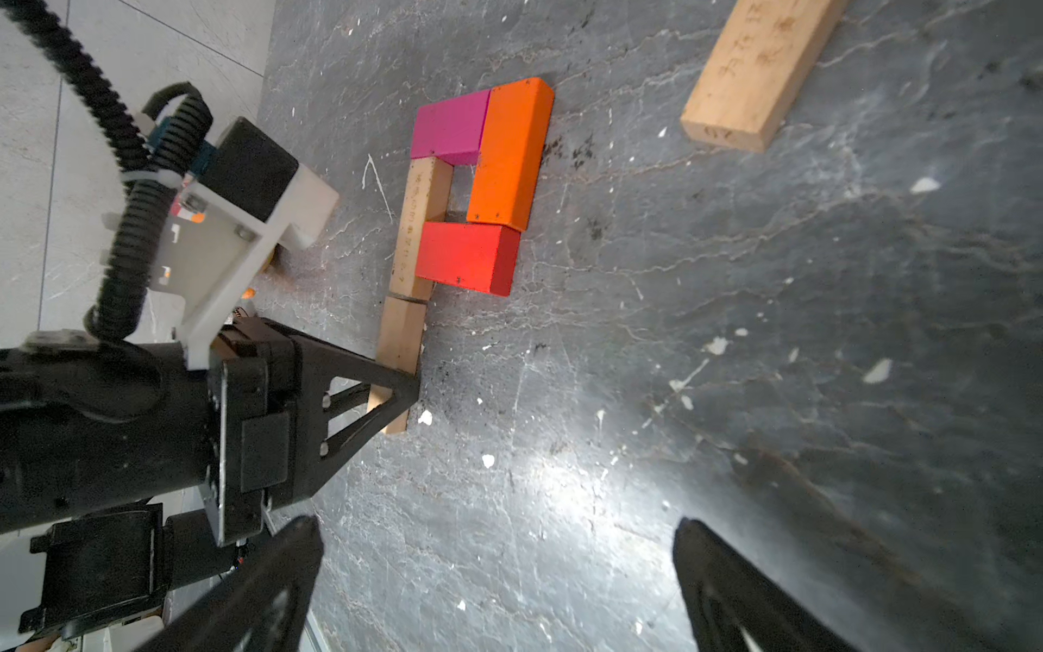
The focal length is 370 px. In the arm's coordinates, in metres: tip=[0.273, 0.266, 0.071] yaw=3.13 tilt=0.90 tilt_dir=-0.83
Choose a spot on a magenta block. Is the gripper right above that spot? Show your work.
Magenta block: pixel (448, 126)
Spot straight below the gripper: (609, 486)
Offset right in the image ~ -0.078 m
Offset up in the image ~ 0.166 m
Image right, in the arm's axes = (cos(yaw), sin(yaw)) = (cos(3.13), sin(3.13)) = (-1.000, 0.012)
Image up, in the arm's axes = (-sin(yaw), cos(yaw)) = (-0.012, -1.000)
Move = offset right * image right + offset up * image up = -0.078 * (-1.000, 0.012) + 0.166 * (-0.012, -1.000) = (0.076, -0.167) m
New position = tip + move = (0.273, 0.266) + (0.076, -0.167) = (0.349, 0.099) m
Length of the move = sqrt(0.076**2 + (-0.167)**2) = 0.183 m
Lined up (within 0.02 m)? 0.183 >= 0.02, so no
